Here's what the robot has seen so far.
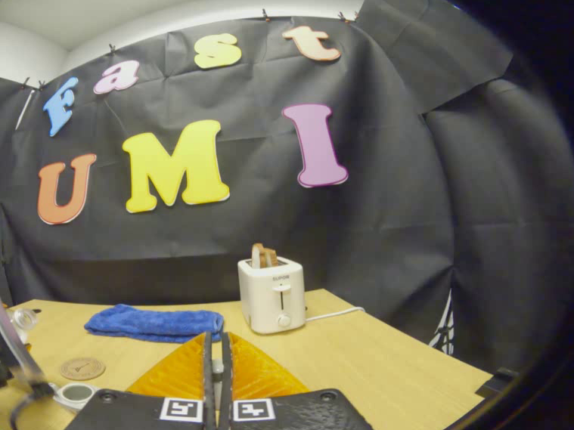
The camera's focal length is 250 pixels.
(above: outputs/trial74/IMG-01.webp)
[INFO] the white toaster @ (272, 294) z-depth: 46 cm.
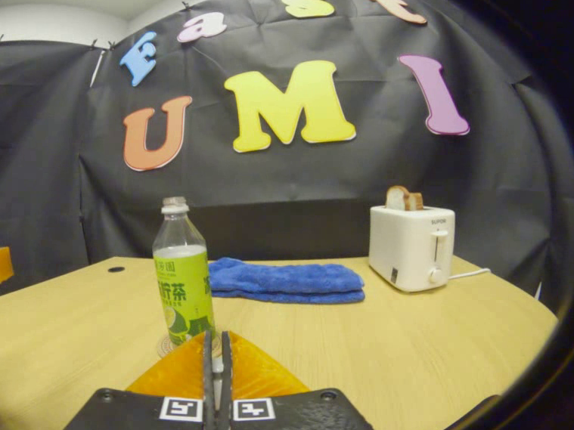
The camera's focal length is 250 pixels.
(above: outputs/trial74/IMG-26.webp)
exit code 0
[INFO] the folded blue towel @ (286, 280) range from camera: 44 cm.
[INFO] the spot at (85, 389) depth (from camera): 12 cm.
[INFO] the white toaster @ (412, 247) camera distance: 39 cm.
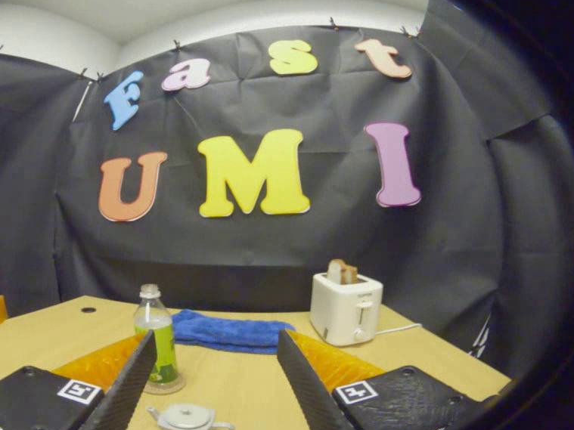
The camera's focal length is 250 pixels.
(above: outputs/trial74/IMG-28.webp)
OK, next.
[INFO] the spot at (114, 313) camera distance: 57 cm.
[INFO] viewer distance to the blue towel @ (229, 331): 50 cm.
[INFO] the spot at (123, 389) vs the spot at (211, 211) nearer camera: The spot at (123, 389).
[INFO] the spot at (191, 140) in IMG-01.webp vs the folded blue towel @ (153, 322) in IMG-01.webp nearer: The folded blue towel @ (153, 322) in IMG-01.webp.
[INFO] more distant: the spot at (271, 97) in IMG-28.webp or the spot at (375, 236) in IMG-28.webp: The spot at (271, 97) in IMG-28.webp.
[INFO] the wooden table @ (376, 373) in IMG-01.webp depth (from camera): 28 cm.
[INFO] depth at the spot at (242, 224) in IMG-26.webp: 68 cm.
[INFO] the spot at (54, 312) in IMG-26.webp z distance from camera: 26 cm.
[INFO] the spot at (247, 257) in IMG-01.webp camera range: 70 cm.
